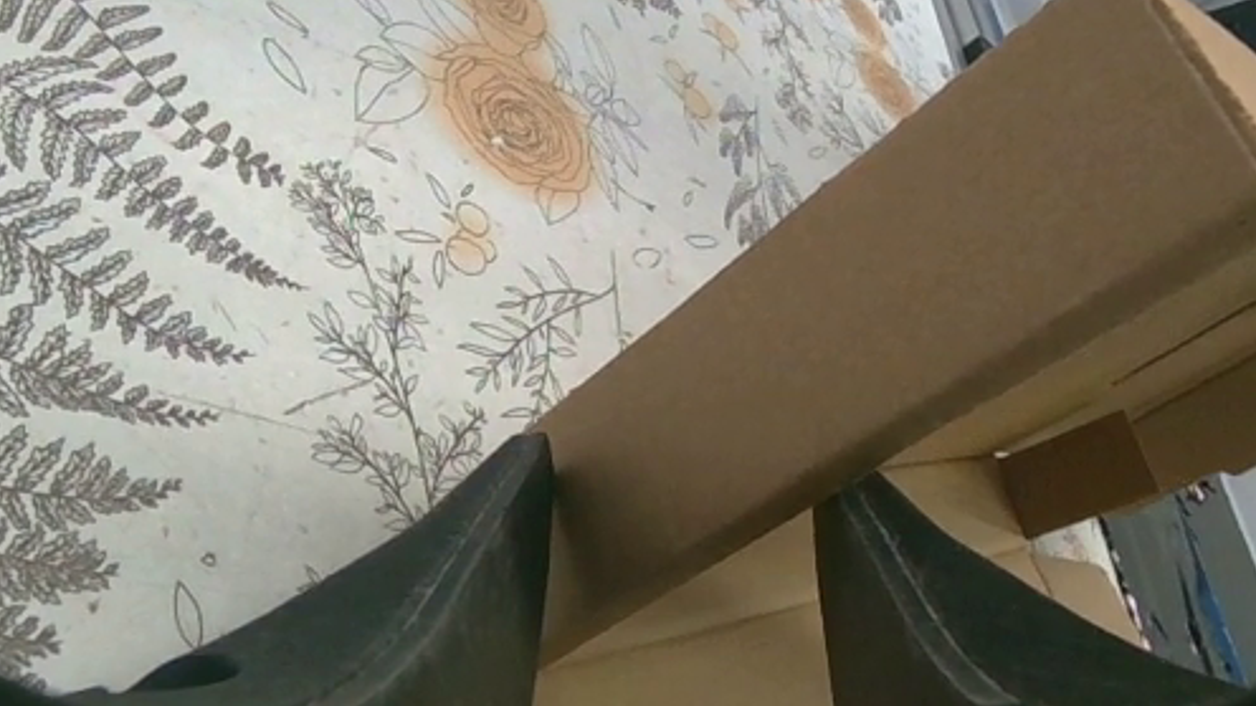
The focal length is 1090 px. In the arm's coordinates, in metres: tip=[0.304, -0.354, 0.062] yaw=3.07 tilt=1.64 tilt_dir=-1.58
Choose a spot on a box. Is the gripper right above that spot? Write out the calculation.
Box: pixel (1082, 292)
Going straight down, the gripper lands at: (688, 459)
Offset right in the image ≈ -0.004 m
Offset up in the image ≈ -0.019 m (as if seen from straight overhead; perspective puts the point's pixel above the landing spot)
Image right, in the arm's axes = (cos(yaw), sin(yaw)) = (cos(3.07), sin(3.07)) = (-0.997, 0.072)
Image up, in the arm's axes = (-sin(yaw), cos(yaw)) = (-0.072, -0.997)
Move = offset right × image right + offset up × image up = -0.004 × (-0.997, 0.072) + (-0.019) × (-0.072, -0.997) = (0.005, 0.019) m
Goal = tip + move = (0.304, -0.354) + (0.005, 0.019) = (0.309, -0.335) m
Distance to move = √(0.005² + 0.019²) = 0.01965 m
Lined up (within 0.02 m)? 0.01965 < 0.02, so yes
